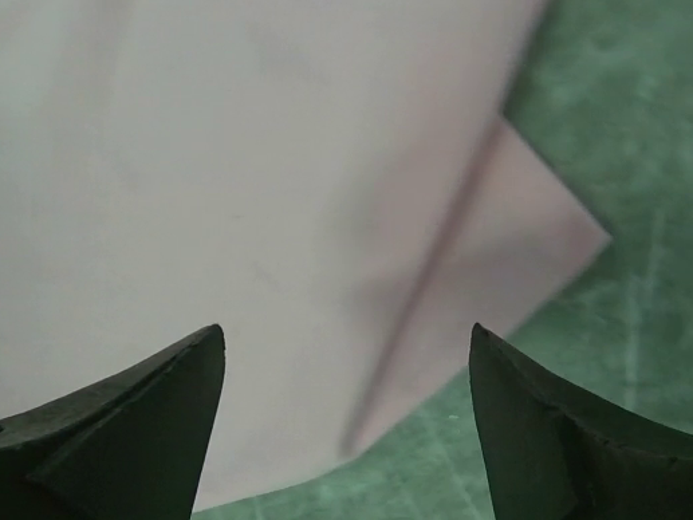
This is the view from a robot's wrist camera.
### Compare the spot at pixel column 97, row 259 with the spot at pixel column 455, row 469: which one is closer to the camera?
(A) the spot at pixel column 455, row 469 (B) the spot at pixel column 97, row 259
A

### Can you tell me which is farther away, the spot at pixel column 164, row 452 or the spot at pixel column 102, row 512?
(A) the spot at pixel column 164, row 452 (B) the spot at pixel column 102, row 512
A

### From where this photo was taken, how far away is the spot at pixel column 314, row 99?
(A) 0.201 meters (B) 0.138 meters
A

### How far is the spot at pixel column 570, row 184 from where the picture was taken?
(A) 0.289 meters (B) 0.178 meters
B

### Please tell me the depth of the spot at pixel column 19, row 125 as seen from the camera.
(A) 0.161 meters (B) 0.244 meters
B

### What's the distance between the spot at pixel column 97, row 259 and the spot at pixel column 19, row 125?
(A) 0.291 meters (B) 0.070 meters (C) 0.143 meters (D) 0.592 meters
B

